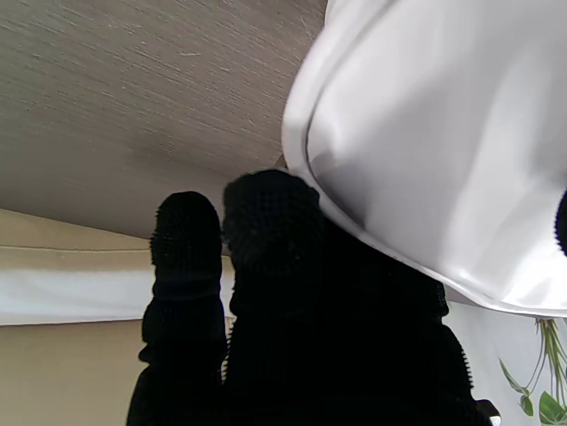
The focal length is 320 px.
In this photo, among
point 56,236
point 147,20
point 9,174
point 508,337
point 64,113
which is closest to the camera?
point 147,20

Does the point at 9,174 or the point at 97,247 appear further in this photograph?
the point at 97,247

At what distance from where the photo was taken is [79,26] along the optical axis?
0.155 meters

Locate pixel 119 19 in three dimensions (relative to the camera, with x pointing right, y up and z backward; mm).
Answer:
(-73, 87, -150)

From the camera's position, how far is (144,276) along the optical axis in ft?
1.256

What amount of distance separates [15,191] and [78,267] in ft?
0.323

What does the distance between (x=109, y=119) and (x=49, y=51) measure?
4.7 centimetres

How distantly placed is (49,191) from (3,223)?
3.30 inches

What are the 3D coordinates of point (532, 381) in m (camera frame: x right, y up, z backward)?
(0.546, -0.372, -0.659)

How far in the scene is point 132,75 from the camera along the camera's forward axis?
17.8 centimetres

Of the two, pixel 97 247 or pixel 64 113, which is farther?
pixel 97 247

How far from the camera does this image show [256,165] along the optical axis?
0.804 ft

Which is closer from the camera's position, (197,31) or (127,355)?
(197,31)

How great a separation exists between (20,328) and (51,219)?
0.341 feet

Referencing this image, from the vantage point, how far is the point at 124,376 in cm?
33.3

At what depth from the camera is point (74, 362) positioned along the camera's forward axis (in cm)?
32.5

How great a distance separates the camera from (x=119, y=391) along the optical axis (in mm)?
325

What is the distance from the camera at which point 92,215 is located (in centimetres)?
33.3

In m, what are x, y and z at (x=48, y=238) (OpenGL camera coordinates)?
(-0.238, -0.025, -0.349)

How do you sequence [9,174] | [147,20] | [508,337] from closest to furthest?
[147,20], [9,174], [508,337]

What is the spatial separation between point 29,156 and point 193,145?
124mm

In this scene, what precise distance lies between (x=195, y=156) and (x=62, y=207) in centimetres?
16.8

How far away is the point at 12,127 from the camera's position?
8.74 inches
